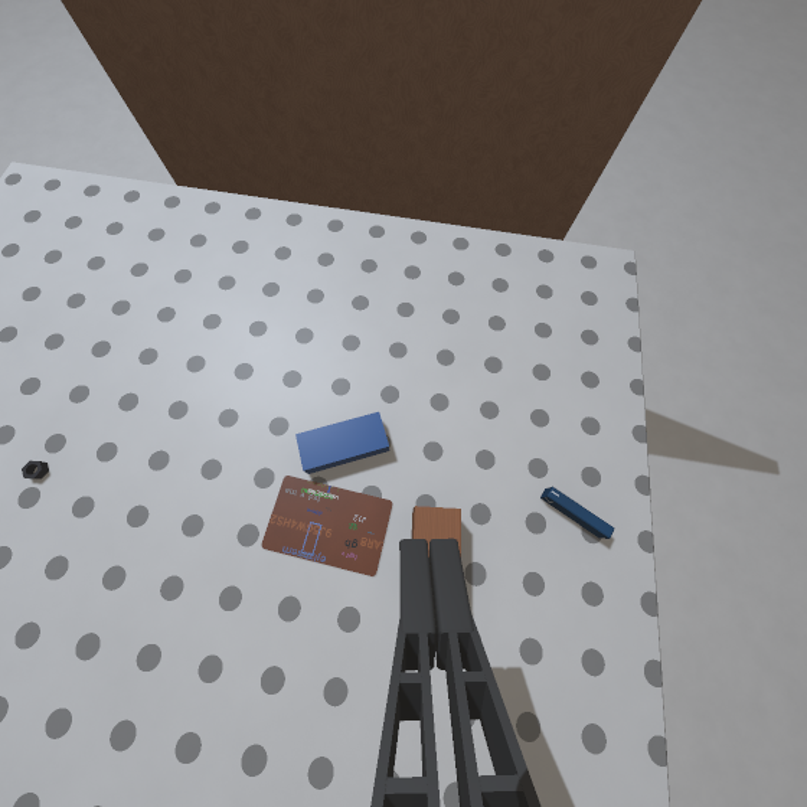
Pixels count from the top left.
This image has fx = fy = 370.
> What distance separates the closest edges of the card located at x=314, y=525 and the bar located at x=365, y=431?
4 millimeters.
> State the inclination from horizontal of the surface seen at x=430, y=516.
0°.
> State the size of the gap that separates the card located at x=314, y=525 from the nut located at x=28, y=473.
174 millimeters.
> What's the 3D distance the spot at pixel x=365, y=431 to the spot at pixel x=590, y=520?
174 millimeters.
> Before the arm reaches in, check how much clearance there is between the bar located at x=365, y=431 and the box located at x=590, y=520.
121 millimeters.
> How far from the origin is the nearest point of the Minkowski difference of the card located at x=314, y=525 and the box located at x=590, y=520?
113 millimeters.
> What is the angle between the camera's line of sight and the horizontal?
71°.
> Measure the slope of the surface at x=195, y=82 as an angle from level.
90°.
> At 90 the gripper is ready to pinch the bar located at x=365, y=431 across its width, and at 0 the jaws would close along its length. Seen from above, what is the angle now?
16°.
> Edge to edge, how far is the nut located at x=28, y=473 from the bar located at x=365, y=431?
190 millimeters.
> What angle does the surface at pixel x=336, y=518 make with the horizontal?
0°.
